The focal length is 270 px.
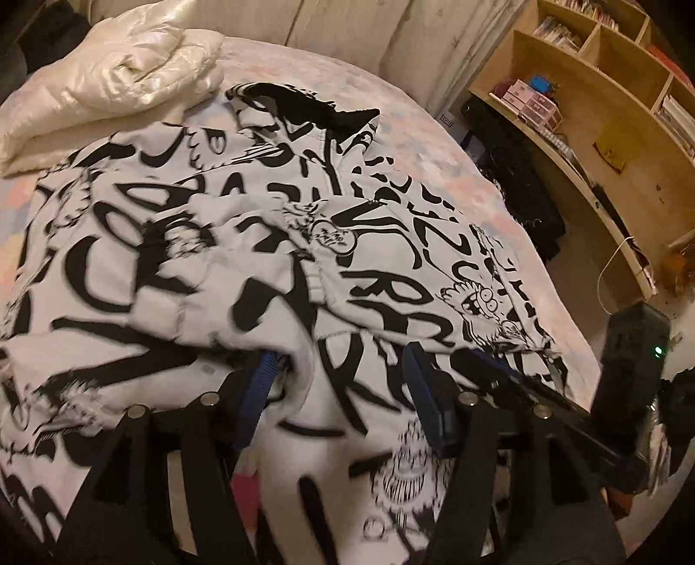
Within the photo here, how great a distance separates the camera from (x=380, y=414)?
168mm

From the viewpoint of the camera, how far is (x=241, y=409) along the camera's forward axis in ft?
0.236

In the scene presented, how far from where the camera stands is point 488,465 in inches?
1.82

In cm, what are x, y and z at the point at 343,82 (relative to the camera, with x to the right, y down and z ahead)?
(0.4, -62.5, 71.5)

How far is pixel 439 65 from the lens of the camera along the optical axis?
105.1 centimetres

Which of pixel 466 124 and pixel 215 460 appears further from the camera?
pixel 466 124

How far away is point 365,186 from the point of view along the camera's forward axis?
0.380 meters

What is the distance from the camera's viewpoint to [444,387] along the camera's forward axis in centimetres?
8.2

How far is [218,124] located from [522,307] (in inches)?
21.84

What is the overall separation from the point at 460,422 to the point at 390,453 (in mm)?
106

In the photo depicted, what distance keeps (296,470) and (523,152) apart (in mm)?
1553

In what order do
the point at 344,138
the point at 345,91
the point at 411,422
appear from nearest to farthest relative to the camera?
the point at 411,422 → the point at 344,138 → the point at 345,91

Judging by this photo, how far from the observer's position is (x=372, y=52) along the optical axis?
1078 mm

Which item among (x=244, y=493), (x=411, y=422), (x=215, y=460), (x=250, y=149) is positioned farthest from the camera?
(x=250, y=149)

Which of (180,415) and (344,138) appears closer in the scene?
(180,415)

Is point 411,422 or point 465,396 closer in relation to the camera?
point 465,396

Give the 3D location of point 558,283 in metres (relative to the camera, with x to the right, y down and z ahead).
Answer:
(1.113, 0.046, 1.049)

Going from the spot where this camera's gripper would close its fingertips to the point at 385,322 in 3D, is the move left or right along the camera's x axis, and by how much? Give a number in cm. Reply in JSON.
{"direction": "right", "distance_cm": 3.8}

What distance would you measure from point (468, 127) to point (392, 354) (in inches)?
60.29

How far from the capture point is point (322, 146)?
37.9cm

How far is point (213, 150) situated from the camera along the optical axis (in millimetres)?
270

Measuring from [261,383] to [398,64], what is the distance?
1595 mm

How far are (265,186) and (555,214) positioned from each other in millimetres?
1290

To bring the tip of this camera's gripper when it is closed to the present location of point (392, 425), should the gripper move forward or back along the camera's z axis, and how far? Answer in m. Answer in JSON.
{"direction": "forward", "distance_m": 0.032}

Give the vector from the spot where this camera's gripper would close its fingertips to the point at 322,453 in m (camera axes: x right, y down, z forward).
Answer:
(-0.011, 0.074, 0.005)

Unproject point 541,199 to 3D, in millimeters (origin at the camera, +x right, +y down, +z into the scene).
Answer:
(929, -348, 965)

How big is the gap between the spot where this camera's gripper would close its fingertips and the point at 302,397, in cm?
5.5
